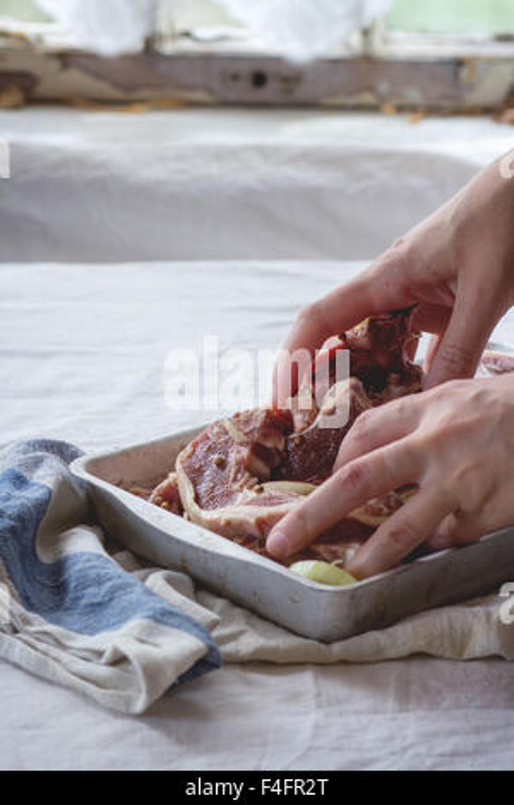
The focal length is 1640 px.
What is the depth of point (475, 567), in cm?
95.9
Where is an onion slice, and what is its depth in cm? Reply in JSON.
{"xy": [322, 572], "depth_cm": 93.1}
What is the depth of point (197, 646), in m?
0.899
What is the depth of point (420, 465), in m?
0.945
